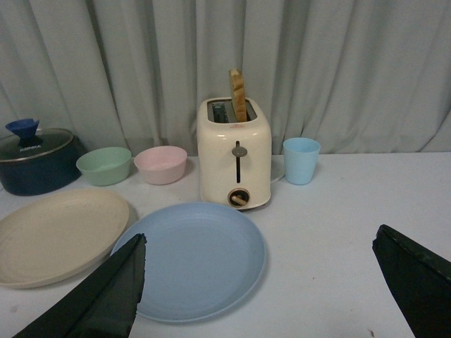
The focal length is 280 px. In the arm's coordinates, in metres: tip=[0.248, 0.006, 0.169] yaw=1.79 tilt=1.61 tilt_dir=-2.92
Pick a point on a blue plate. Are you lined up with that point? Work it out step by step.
Blue plate: pixel (206, 250)
Where the gripper would land, going straight down: below the image
Gap right in the image ≈ -0.048 m
Gap up in the image ≈ 0.254 m
Image right, in the arm's axes = (cos(yaw), sin(yaw)) = (cos(1.79), sin(1.79)) = (-0.217, 0.976)
Image up, in the arm's axes = (-sin(yaw), cos(yaw)) = (-0.976, -0.217)
Move = gap right × image right + gap up × image up = -0.048 × (-0.217, 0.976) + 0.254 × (-0.976, -0.217) = (-0.237, -0.102) m
Goal = tip + move = (0.248, 0.006) + (-0.237, -0.102) = (0.011, -0.096) m
Length of the move = √((-0.237)² + (-0.102)²) = 0.258 m
Lined up (within 0.02 m)? 0.258 ≥ 0.02, so no
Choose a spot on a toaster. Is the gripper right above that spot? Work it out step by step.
Toaster: pixel (234, 148)
Where the gripper would land, going straight down: below the image
Gap right in the image ≈ 0.001 m
Gap up in the image ≈ 0.334 m
Image right, in the arm's axes = (cos(yaw), sin(yaw)) = (cos(1.79), sin(1.79)) = (-0.217, 0.976)
Image up, in the arm's axes = (-sin(yaw), cos(yaw)) = (-0.976, -0.217)
Move = gap right × image right + gap up × image up = 0.001 × (-0.217, 0.976) + 0.334 × (-0.976, -0.217) = (-0.326, -0.072) m
Goal = tip + move = (0.248, 0.006) + (-0.326, -0.072) = (-0.078, -0.066) m
Length of the move = √((-0.326)² + (-0.072)²) = 0.334 m
Lined up (within 0.02 m)? 0.334 ≥ 0.02, so no
